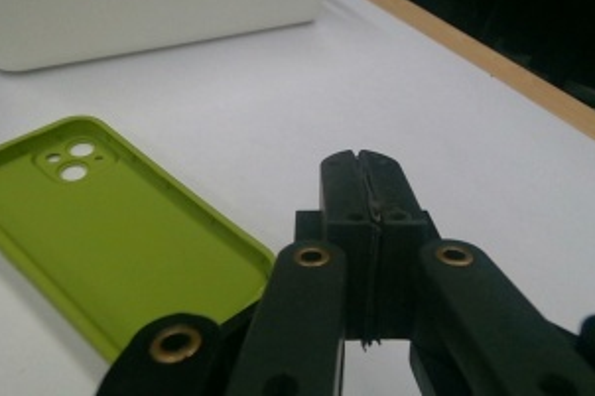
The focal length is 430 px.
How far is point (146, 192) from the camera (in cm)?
22.3
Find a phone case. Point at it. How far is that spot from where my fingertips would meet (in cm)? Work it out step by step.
Where the fingertips would meet: pixel (352, 184), depth ≈ 11.2 cm
Phone case: pixel (123, 247), depth ≈ 19.8 cm
Ahead = object depth - fingertip depth = 19.8 - 11.2 = 8.6 cm
Right of the fingertips ≈ -9.9 cm
Down from the fingertips ≈ 3.4 cm
Distance = √(ahead² + right² + down²) = √(8.6² + (-9.9)² + 3.4²) = 13.5 cm
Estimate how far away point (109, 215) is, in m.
0.209
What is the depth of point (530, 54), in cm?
190.0
